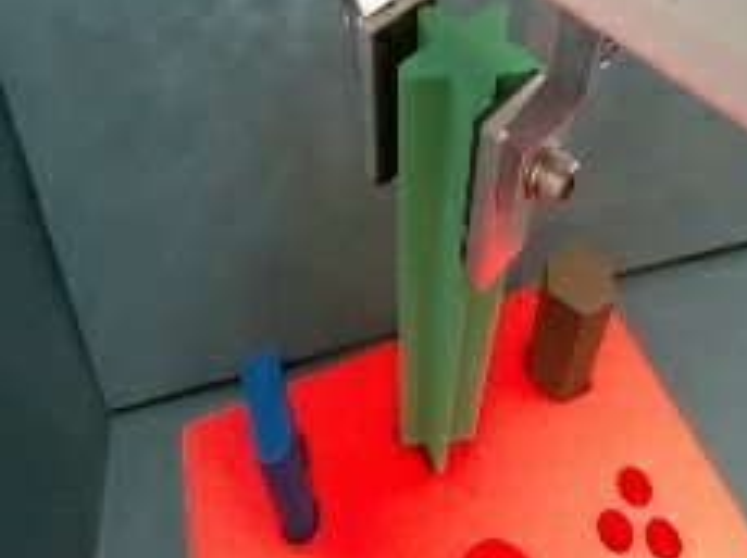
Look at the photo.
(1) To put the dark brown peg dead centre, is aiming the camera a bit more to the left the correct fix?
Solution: No
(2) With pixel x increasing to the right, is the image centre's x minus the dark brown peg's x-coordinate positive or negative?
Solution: Negative
